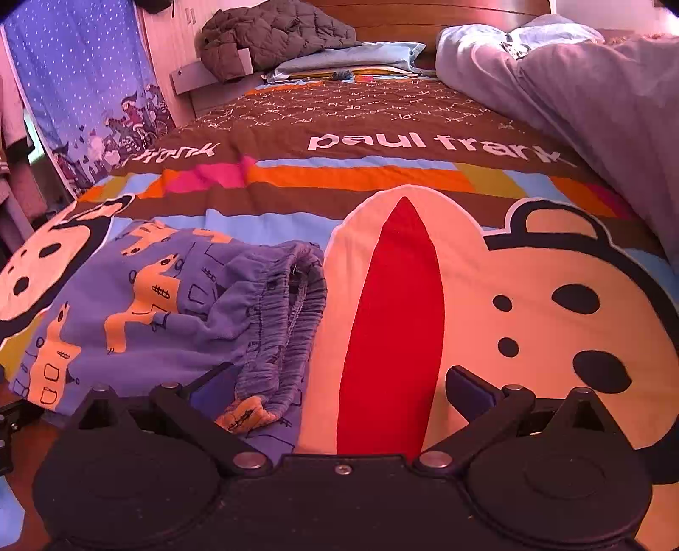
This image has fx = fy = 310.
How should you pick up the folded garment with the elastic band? Pinch a fold gently and lift slowly.
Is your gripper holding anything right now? No, it isn't holding anything.
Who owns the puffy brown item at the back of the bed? I can't tell from the photo.
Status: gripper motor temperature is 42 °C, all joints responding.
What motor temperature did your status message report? The status message reported a gripper motor temperature of 42 °C.
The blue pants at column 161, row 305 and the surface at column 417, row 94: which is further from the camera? The surface at column 417, row 94
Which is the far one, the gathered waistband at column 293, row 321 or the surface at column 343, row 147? The surface at column 343, row 147
